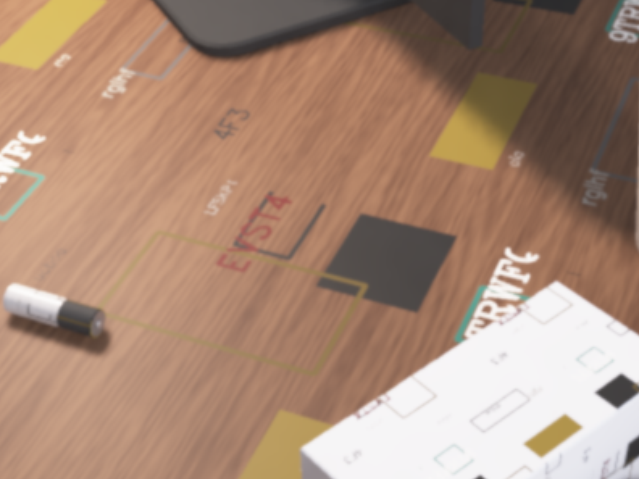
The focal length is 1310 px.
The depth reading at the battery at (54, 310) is 624 mm.
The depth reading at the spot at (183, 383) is 603 mm.
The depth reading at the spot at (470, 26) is 665 mm.
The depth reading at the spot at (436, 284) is 650 mm.
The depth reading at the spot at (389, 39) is 822 mm.
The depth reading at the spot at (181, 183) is 718 mm.
